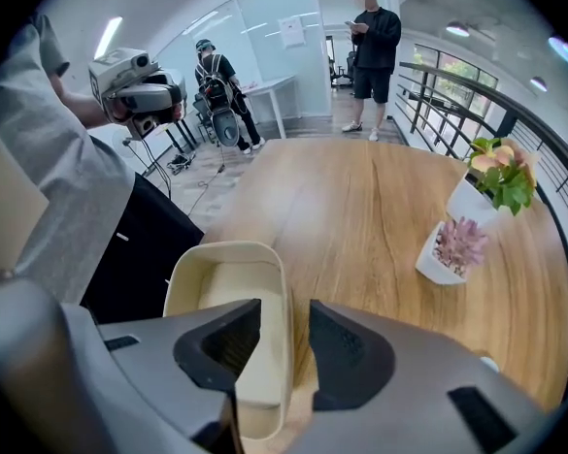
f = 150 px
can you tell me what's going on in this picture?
a gripper is reaching over a wooden table with an empty cream bin and two small potted plants, while a few people stand around in a bright room.
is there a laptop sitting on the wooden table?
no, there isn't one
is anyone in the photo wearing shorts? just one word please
yes
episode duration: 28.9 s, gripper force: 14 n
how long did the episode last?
the episode lasted 28.9 s.
In terms of distance from the camera, by what margin does pixel (289, 103) exceed the container at (232, 283), in cm? A rough figure will do. Return JSON.
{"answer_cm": 200}
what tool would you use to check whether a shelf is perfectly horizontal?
a spirit level
